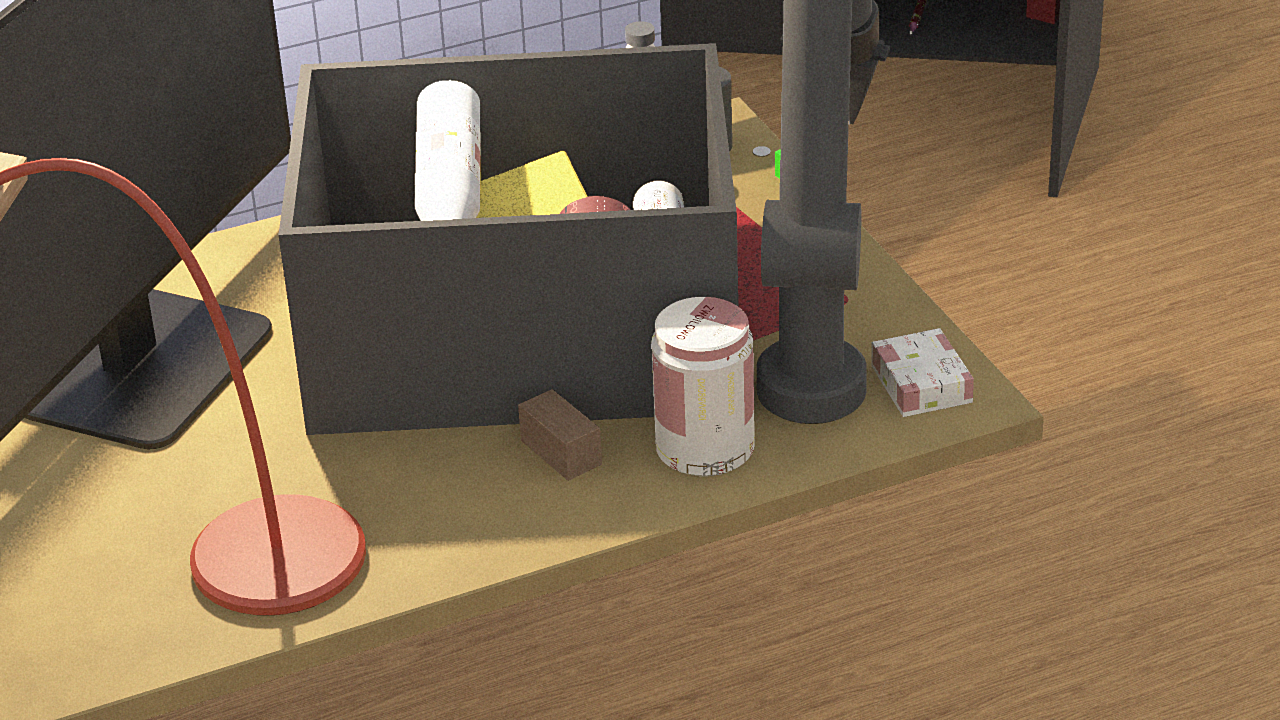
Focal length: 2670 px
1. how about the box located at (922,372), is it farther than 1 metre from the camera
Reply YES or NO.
YES
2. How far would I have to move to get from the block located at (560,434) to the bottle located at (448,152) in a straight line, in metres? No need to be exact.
0.3 metres
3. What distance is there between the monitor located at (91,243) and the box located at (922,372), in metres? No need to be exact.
0.8 metres
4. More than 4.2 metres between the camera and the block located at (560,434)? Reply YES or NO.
NO
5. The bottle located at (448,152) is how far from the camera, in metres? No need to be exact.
2.5 metres
